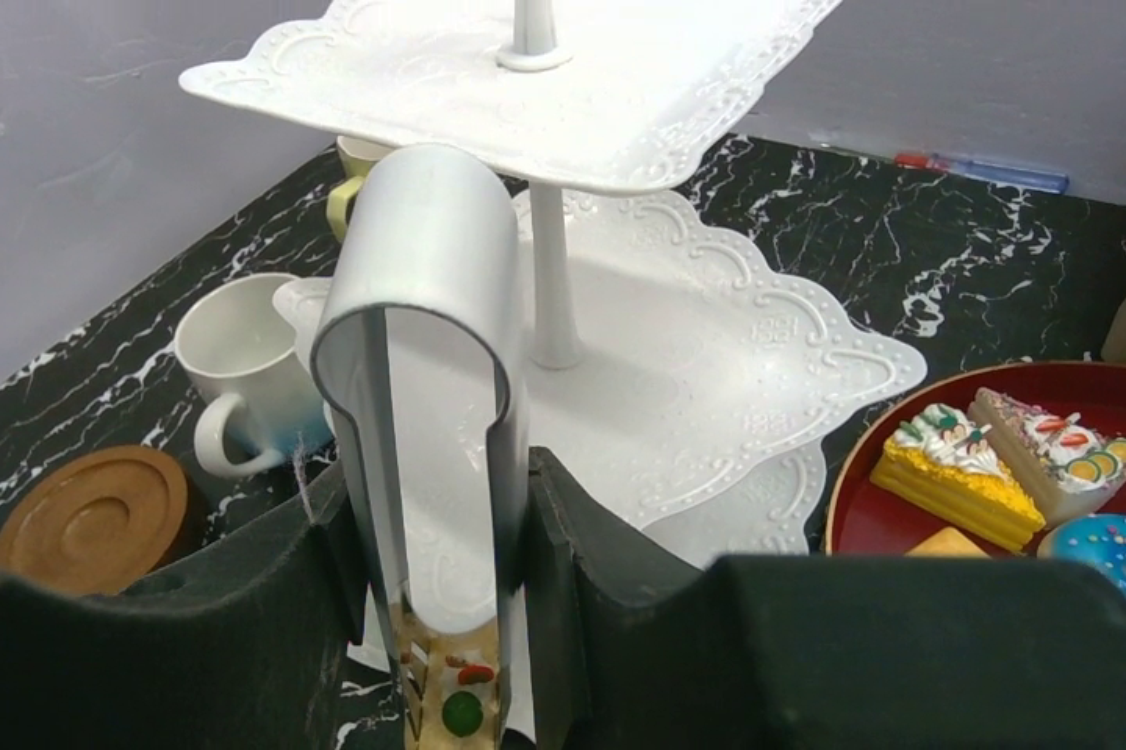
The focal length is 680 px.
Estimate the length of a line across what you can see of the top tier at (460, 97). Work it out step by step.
Physical size ~ 13.7 cm
Opposite edges: (204, 97), (757, 97)
Size in pixels = 757 - 204 = 553 px
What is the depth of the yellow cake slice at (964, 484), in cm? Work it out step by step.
Physical size ~ 4.3 cm
Opposite edges: (946, 519), (986, 443)
Size in pixels = sqrt((986 - 946)**2 + (519 - 443)**2) = 86 px
Depth = focal length * physical size / size in pixels = 680 * 4.3 / 86 = 34.0 cm
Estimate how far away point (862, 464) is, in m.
0.36
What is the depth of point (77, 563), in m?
0.36
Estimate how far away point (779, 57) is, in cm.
15.8
